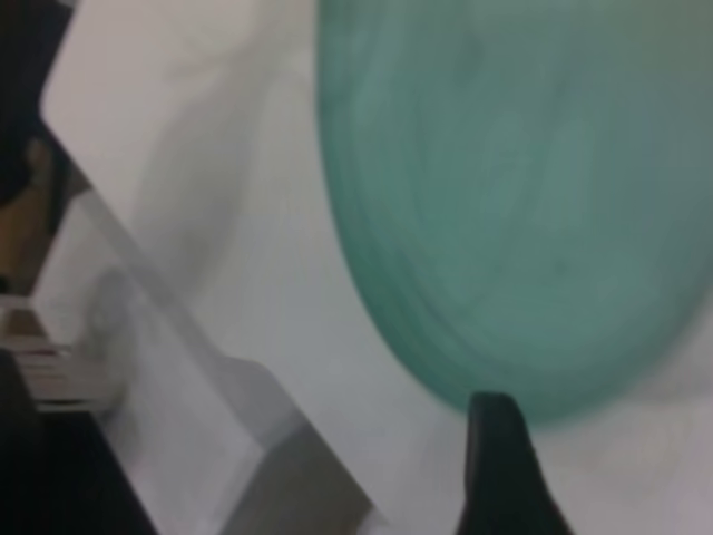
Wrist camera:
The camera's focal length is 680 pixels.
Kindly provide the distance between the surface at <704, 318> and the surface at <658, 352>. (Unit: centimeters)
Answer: 2.3 cm
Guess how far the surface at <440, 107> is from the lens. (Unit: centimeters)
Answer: 35.6 cm
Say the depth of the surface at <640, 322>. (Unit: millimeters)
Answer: 288 mm
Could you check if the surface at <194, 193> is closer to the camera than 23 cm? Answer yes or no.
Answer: No
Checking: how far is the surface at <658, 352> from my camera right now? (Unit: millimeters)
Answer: 284 mm
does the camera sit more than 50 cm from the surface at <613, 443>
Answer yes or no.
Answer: No
